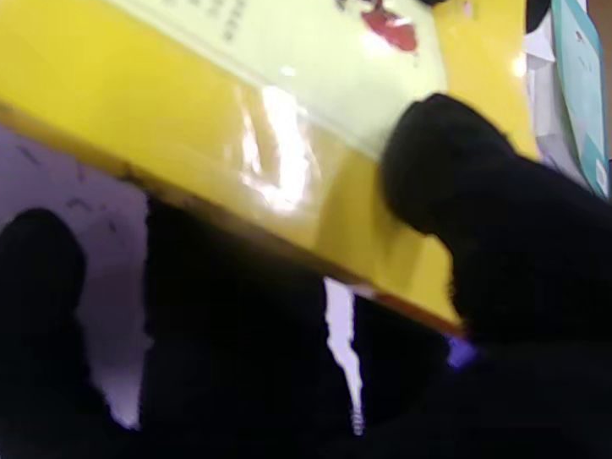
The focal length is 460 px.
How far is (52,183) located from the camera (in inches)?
4.56

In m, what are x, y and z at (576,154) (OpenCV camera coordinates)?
(0.205, -0.059, 0.375)

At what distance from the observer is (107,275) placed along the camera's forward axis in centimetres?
12.4

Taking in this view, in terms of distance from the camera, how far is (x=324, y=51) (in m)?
0.104

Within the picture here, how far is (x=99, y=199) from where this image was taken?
0.409ft

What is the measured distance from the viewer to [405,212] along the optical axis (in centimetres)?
9.4

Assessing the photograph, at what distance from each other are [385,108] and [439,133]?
0.083 feet

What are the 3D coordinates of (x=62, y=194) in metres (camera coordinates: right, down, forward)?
(-0.066, -0.009, 0.117)

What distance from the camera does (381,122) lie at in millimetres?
107

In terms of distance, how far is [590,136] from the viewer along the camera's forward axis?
1.290ft

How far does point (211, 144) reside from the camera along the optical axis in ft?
0.260

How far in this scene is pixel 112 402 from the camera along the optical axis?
0.122 metres

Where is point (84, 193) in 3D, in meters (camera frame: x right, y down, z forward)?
(-0.062, -0.010, 0.122)
